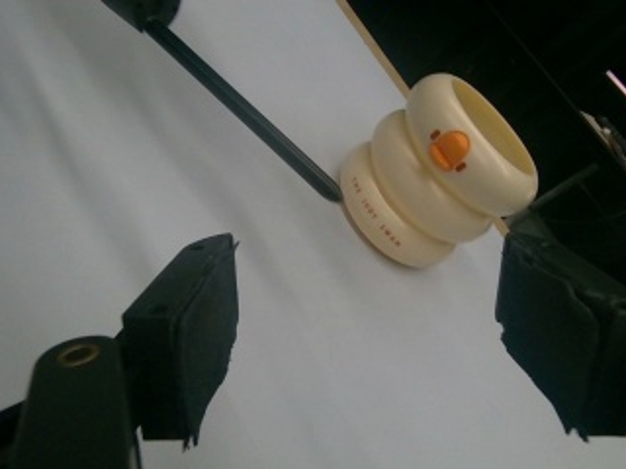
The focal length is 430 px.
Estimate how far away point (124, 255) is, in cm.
17.2
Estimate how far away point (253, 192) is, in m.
0.243
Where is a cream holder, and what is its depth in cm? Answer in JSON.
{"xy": [441, 176], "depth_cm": 24.1}
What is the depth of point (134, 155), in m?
0.203
